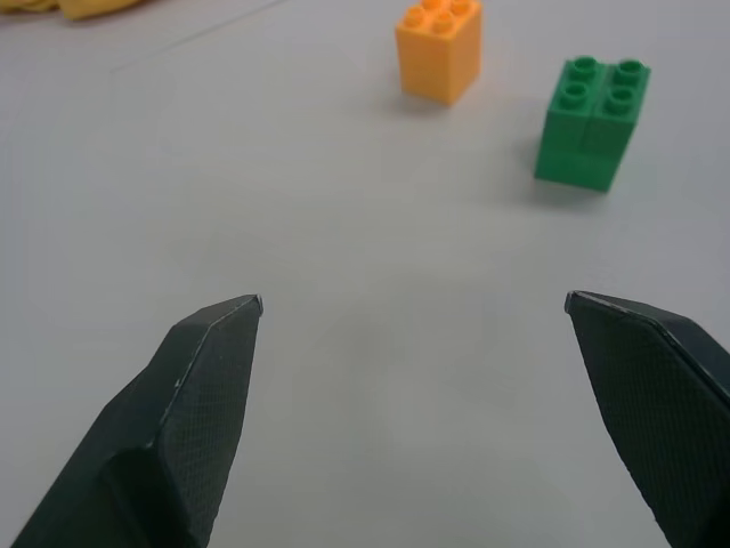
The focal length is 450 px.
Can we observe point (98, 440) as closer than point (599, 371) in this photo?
Yes

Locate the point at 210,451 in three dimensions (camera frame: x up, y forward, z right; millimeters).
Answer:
(-27, 69, -24)

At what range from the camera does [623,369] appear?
79mm

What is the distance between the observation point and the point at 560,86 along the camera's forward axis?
177mm

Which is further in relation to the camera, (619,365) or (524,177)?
(524,177)

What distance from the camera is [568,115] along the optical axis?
6.71 inches

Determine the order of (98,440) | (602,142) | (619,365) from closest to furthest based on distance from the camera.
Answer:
1. (98,440)
2. (619,365)
3. (602,142)

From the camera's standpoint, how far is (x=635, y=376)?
0.248ft

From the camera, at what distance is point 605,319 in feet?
0.282

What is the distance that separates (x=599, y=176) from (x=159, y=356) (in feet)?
0.587

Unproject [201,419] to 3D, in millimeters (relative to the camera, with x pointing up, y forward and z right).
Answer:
(-21, 66, -24)

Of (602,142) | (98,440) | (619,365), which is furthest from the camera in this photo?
(602,142)

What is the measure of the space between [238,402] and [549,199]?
15.7 cm

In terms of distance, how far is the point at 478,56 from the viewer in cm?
23.6

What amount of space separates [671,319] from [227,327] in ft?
0.246

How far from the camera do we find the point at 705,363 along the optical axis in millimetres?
64

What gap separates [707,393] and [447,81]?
0.201m

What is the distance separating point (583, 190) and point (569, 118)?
0.108 ft

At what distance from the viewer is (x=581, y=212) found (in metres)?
0.182

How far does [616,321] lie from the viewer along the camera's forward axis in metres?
0.082

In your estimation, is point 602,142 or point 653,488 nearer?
point 653,488

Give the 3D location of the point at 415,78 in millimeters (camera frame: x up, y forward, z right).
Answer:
(105, 238, 27)
